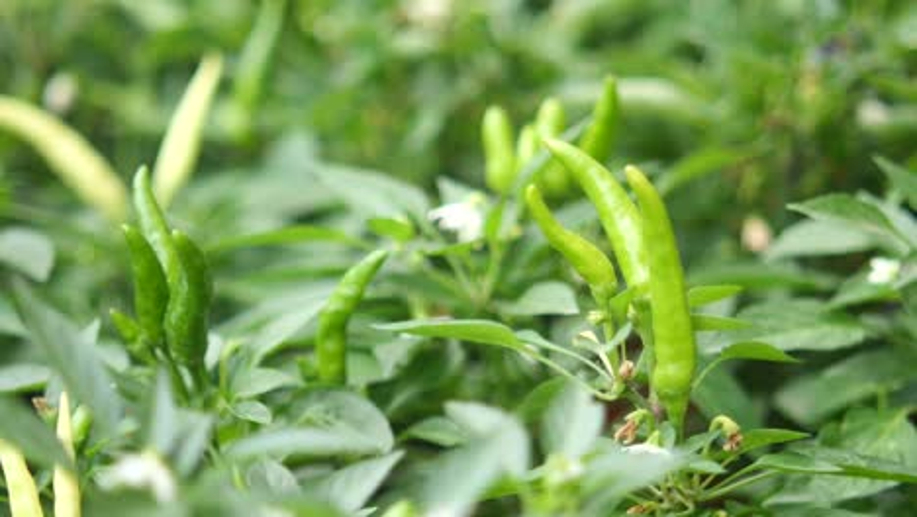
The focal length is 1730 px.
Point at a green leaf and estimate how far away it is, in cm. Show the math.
Pixel: (324, 429)
Opposite edges: (230, 445), (386, 420)
Apparent size = √((386 − 230)² + (445 − 420)²) = 158 px
True size ≈ 4.3 cm
Depth = focal length × true size / apparent size = 1730 × 4.3 / 158 = 47.1 cm
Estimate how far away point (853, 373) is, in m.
0.54
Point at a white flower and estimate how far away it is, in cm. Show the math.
Pixel: (140, 476)
Opposite edges: (102, 470), (175, 482)
Apparent size = √((175 − 102)² + (482 − 470)²) = 74 px
True size ≈ 1.6 cm
Depth = focal length × true size / apparent size = 1730 × 1.6 / 74 = 37.4 cm
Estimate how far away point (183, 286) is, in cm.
47.9
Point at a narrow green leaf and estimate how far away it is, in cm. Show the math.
Pixel: (69, 357)
Opposite edges: (14, 282), (116, 425)
Apparent size = √((116 − 14)² + (425 − 282)²) = 176 px
True size ≈ 3.9 cm
Depth = focal length × true size / apparent size = 1730 × 3.9 / 176 = 38.3 cm
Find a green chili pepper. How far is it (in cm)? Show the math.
Pixel: (667, 304)
Opposite edges: (635, 167), (680, 427)
Apparent size = √((680 − 635)² + (427 − 167)²) = 264 px
True size ≈ 6.7 cm
Depth = focal length × true size / apparent size = 1730 × 6.7 / 264 = 43.9 cm
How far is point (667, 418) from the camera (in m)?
0.47
